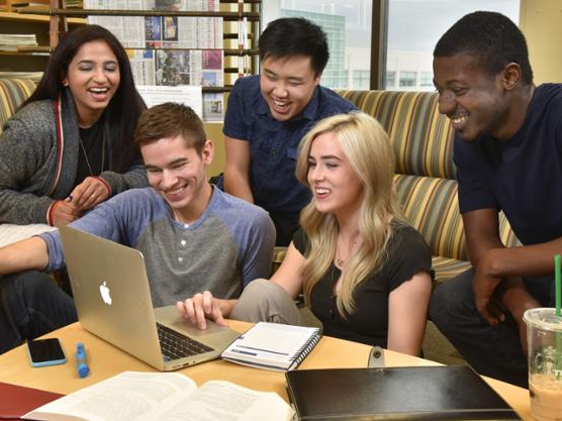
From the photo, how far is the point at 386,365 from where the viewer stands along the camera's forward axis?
4.06ft

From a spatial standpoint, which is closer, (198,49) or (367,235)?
(367,235)

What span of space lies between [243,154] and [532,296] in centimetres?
124

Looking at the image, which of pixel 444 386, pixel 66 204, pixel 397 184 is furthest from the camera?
pixel 397 184

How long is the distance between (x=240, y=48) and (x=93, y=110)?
3.72ft

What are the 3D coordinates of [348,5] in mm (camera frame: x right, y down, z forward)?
(467, -1426, 4756)

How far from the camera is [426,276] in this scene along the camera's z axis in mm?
1642

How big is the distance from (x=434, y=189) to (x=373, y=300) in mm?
1081

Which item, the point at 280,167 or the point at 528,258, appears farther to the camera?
the point at 280,167

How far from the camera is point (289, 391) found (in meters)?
1.10

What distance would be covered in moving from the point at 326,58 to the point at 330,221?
2.65 ft

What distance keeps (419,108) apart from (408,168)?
242 mm

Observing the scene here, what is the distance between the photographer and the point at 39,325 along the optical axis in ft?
5.69

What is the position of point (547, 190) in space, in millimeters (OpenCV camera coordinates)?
(648, -49, 1655)

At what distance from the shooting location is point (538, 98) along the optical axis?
5.37 feet

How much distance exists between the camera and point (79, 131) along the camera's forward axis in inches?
93.8

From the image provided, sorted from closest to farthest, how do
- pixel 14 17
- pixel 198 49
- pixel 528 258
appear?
pixel 528 258 → pixel 198 49 → pixel 14 17

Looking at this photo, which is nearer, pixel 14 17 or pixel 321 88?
pixel 321 88

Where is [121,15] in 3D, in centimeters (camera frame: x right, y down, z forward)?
(-75, -92, 325)

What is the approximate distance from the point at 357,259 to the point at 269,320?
0.27 metres

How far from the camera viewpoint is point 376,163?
1735mm

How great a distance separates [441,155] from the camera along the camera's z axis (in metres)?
2.65

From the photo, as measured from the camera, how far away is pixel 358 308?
1685mm
